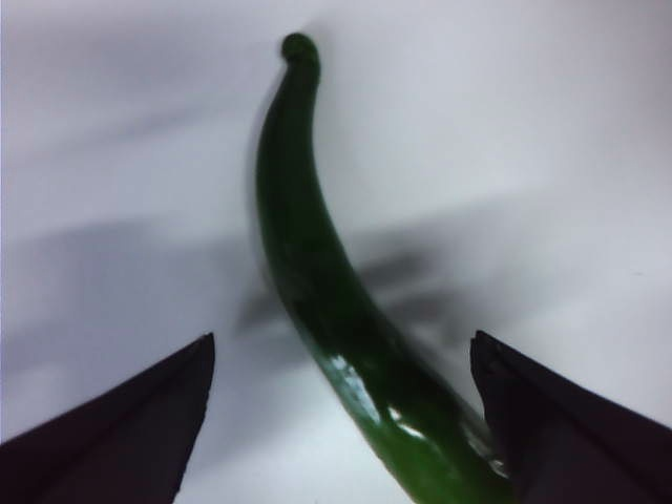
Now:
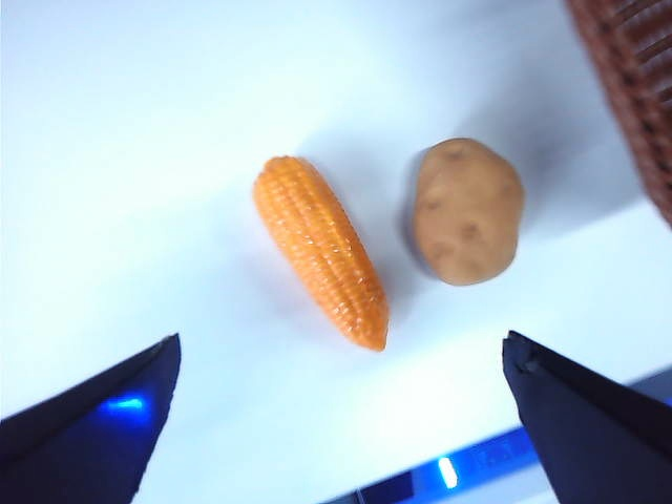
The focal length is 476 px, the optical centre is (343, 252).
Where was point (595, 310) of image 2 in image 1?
out of view
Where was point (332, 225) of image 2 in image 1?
out of view
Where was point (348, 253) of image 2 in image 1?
out of view
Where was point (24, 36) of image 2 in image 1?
out of view
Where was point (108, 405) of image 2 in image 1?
on the gripper
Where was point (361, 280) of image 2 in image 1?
out of view
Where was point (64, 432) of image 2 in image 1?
on the gripper
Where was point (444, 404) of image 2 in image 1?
out of view
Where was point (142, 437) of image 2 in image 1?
on the gripper
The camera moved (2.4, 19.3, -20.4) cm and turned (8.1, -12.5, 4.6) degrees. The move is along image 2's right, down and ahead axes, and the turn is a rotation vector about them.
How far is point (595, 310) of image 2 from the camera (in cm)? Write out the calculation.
Same point in image 1: out of view, so can't triangulate
Estimated depth ≈ 31.5 cm
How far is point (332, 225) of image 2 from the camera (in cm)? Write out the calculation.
Same point in image 1: out of view, so can't triangulate
Estimated depth ≈ 28.0 cm
